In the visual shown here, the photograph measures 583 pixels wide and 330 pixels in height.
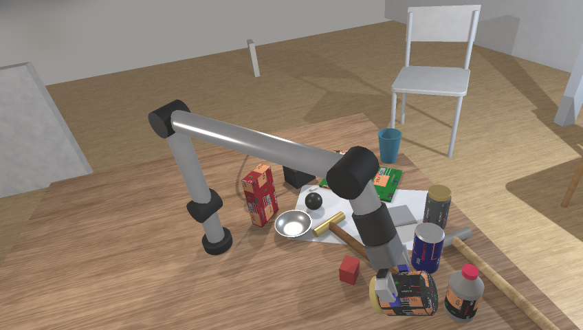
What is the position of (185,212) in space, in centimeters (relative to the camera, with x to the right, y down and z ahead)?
(-36.5, 16.2, 114.8)

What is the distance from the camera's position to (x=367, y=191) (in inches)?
22.05

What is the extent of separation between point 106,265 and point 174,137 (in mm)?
508

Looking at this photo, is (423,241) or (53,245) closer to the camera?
(423,241)

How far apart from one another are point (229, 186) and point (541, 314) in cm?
95.1

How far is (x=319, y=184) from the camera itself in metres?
1.167

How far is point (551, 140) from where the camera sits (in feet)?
7.316

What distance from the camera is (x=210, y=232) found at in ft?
3.087

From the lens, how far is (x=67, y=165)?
2.437 metres

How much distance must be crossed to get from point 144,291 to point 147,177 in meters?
0.571

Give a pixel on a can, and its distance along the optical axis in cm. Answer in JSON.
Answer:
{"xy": [427, 247], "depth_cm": 78.2}

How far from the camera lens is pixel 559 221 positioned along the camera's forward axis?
1.673 meters

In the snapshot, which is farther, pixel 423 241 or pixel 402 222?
pixel 402 222

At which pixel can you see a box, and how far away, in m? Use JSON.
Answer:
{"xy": [260, 194], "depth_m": 0.992}

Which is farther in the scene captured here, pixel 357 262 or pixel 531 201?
pixel 531 201

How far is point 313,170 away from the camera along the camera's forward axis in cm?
59.2

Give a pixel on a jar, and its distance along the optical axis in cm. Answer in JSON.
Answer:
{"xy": [410, 295], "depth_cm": 56.5}

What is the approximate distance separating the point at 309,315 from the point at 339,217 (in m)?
0.309

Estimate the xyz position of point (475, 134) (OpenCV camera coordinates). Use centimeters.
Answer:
(131.9, -21.9, 239.8)

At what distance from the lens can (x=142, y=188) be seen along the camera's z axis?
1.296 metres
